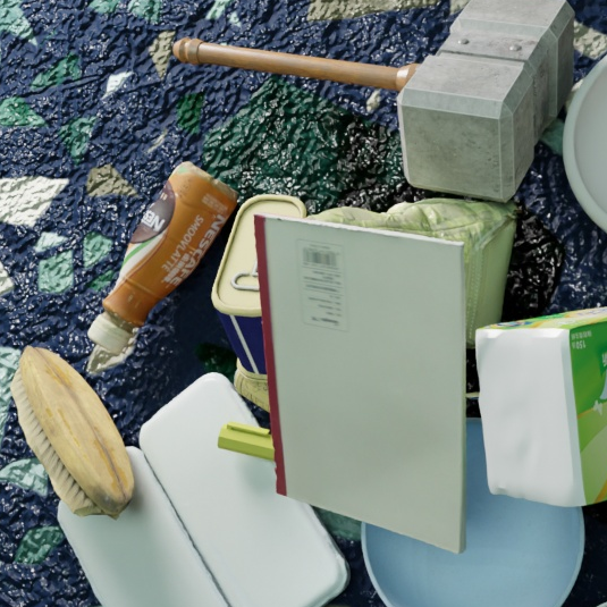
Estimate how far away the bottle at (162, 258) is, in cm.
86.7
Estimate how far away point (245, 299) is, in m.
0.760
